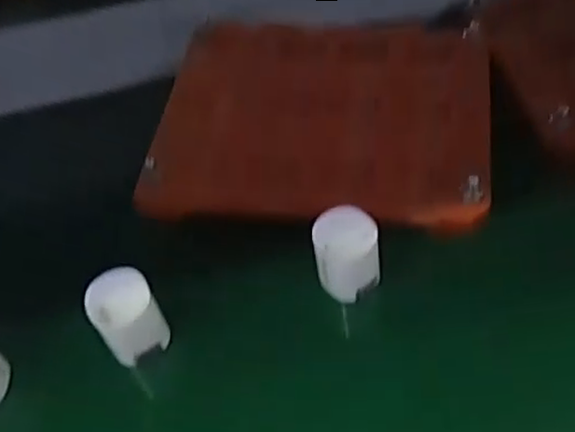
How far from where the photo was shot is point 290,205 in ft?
1.241

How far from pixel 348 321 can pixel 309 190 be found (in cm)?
7.4

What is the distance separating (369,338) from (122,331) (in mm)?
133

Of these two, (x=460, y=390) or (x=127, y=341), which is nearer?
(x=127, y=341)

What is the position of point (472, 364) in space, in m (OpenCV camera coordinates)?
(0.102, 0.081, 0.374)

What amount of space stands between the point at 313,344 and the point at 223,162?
11.2 centimetres

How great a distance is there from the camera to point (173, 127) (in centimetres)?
40.1

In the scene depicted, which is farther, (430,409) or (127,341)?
(430,409)

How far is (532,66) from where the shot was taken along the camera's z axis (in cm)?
40.4

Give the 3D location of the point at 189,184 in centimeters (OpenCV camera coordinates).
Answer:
(-5.3, -1.7, 37.9)

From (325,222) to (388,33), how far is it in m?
0.161

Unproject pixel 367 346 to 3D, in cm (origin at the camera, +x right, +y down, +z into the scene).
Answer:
(4.4, 7.1, 37.7)

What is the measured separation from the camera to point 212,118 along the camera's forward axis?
408 mm

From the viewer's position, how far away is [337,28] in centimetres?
43.9

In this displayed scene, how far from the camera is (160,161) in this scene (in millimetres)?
386

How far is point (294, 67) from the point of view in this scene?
42.5 cm

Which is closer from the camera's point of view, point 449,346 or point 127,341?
point 127,341

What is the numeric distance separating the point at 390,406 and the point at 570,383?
97 millimetres

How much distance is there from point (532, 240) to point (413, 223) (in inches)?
3.04

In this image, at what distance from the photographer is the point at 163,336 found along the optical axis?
0.334m

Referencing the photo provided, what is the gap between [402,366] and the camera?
376 mm
